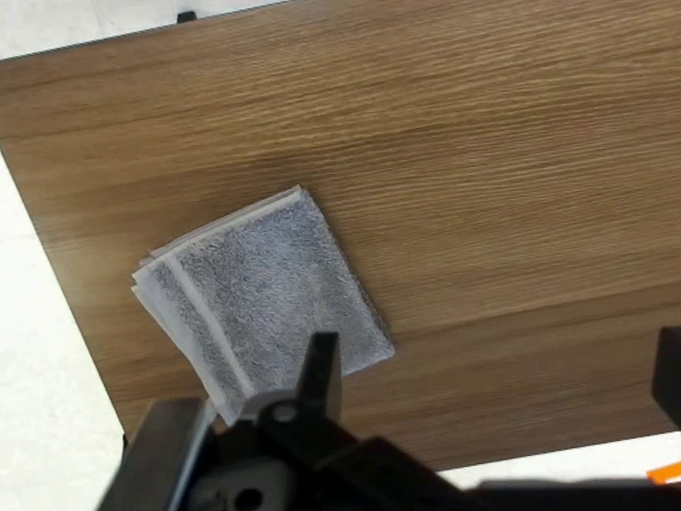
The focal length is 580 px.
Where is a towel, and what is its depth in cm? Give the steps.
Pixel: (259, 288)
Opposite edges: (182, 352), (347, 264)
Apparent size = sqrt((347 - 182)^2 + (352 - 264)^2) = 187 px
True size ≈ 16.0 cm
Depth = focal length * true size / apparent size = 580 * 16.0 / 187 = 49.6 cm
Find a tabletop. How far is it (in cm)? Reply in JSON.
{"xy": [569, 198], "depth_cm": 47.4}
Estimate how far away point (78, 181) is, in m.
0.466
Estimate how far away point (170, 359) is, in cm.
52.9
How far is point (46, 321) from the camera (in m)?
1.312
